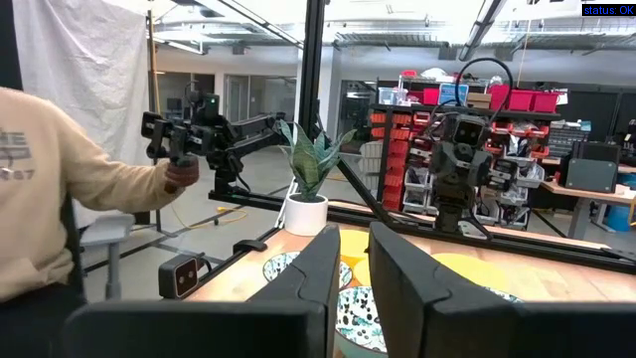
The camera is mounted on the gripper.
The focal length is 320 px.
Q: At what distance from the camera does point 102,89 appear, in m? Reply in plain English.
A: 2.20 m or so.
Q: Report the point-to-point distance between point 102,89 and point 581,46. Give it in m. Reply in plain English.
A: ~5.80 m
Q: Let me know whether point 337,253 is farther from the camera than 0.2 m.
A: no
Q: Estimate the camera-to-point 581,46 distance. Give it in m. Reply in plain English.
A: 4.49 m, roughly.
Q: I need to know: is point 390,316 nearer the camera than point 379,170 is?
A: yes
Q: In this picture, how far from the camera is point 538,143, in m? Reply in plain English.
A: Depth: 2.19 m.
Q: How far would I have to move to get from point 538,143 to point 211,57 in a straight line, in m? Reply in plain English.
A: Around 4.78 m, point to point.
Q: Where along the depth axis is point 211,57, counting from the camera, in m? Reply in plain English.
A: Maybe 5.22 m.
